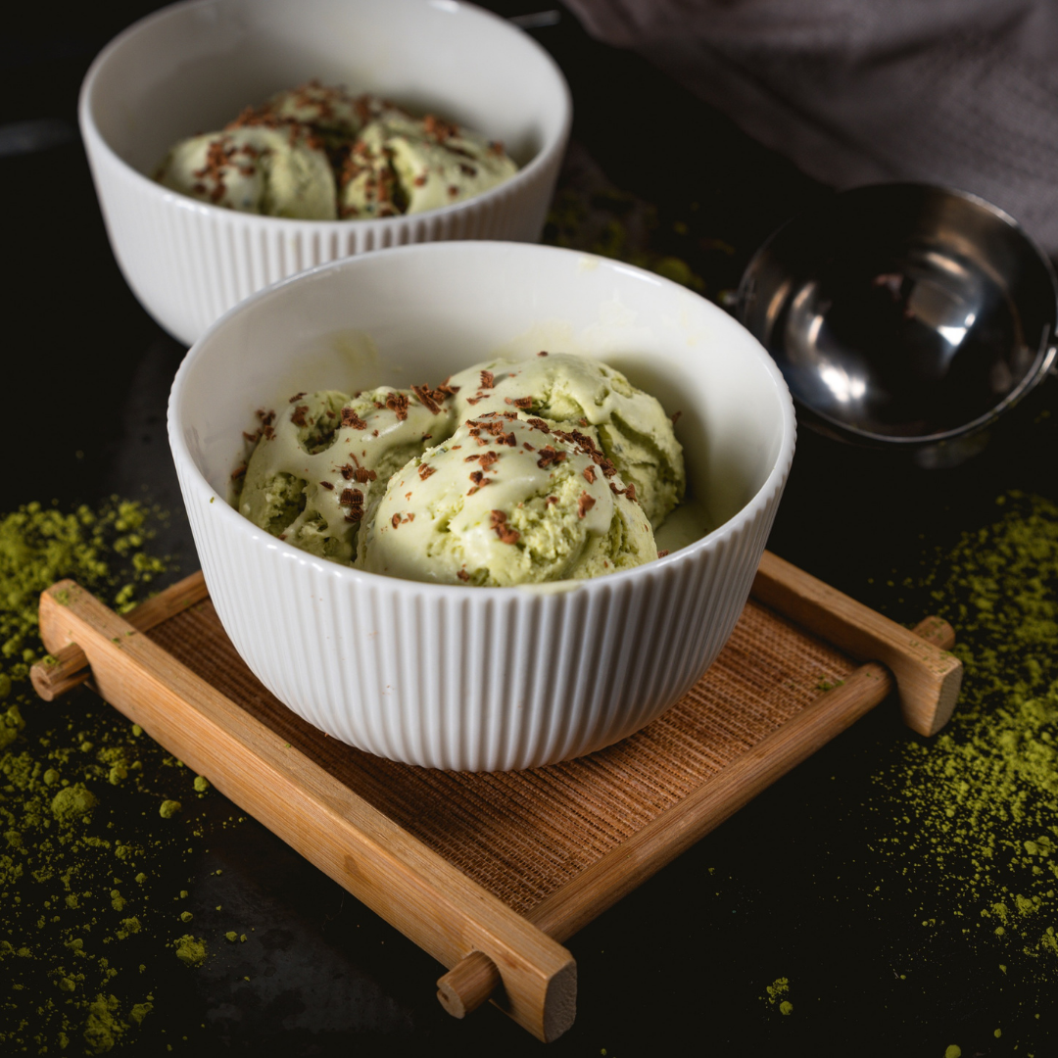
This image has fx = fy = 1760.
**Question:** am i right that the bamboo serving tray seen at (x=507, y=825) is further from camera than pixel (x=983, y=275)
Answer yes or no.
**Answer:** No.

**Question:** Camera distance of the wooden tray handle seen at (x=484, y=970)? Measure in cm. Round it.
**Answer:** Approximately 31 cm.

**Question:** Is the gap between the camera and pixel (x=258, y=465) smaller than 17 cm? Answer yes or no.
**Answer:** No.

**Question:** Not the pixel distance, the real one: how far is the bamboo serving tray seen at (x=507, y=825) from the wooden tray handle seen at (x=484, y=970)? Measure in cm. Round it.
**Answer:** About 4 cm apart.

